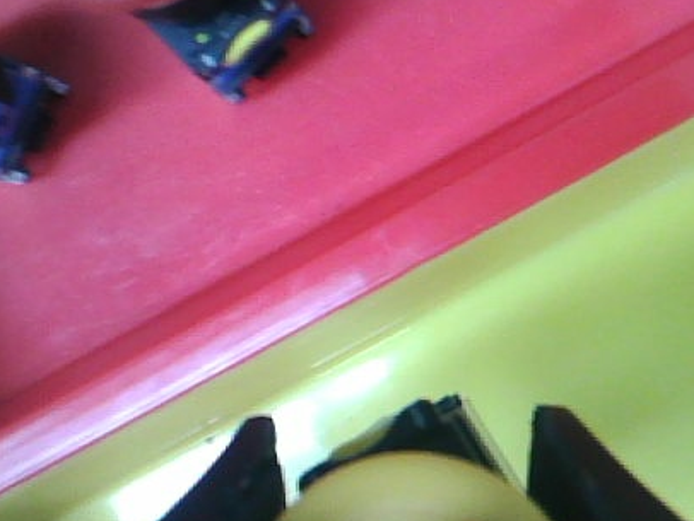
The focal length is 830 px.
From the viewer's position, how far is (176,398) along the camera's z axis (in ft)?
0.65

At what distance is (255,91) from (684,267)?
12.4 cm

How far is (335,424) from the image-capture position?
8.80 inches

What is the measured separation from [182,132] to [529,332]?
0.358 feet

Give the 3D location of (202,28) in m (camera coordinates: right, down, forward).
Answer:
(-0.032, -0.052, 0.192)

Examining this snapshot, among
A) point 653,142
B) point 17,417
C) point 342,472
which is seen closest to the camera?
point 342,472

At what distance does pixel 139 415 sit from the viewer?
7.86 inches

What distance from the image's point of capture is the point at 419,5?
225 millimetres

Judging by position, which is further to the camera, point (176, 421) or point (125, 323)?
point (125, 323)

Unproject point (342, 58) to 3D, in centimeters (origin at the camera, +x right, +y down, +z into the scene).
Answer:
(-0.1, -5.5, 22.8)

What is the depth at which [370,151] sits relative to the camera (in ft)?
0.74

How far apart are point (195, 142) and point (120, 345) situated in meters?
0.06

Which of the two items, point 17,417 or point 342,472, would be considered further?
point 17,417

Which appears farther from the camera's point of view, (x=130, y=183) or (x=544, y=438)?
(x=130, y=183)

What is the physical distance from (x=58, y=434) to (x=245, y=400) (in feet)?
0.15

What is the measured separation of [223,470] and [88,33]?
0.582ft

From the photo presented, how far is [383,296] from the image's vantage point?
0.656ft

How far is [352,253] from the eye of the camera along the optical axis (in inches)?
7.63

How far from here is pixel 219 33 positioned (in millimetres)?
191

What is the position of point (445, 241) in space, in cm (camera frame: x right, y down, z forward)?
(2.3, -0.4, 19.0)

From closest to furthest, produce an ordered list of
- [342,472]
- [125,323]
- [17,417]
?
[342,472] < [17,417] < [125,323]

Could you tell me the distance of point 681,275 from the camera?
212 millimetres
